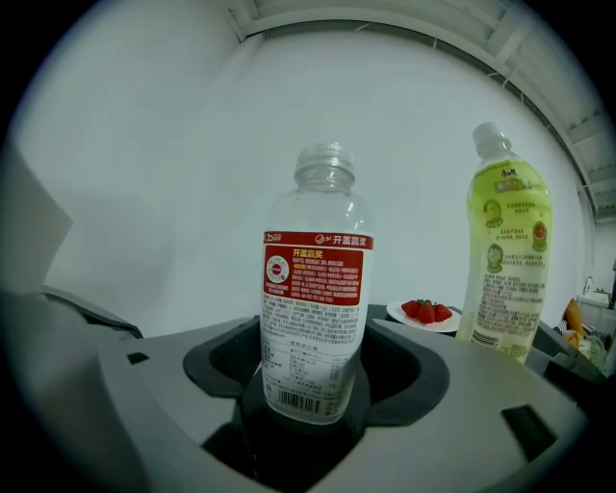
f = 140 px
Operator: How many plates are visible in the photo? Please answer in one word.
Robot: One
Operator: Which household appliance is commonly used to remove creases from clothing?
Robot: An iron
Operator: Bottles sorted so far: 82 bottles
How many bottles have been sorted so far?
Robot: So far, 82 bottles have been sorted.
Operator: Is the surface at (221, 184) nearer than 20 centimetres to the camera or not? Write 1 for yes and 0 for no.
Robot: 0
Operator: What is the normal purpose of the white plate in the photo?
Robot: A plate is normally used for holding or serving food.
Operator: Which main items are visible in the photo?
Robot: Two bottles, a plate and strawberries
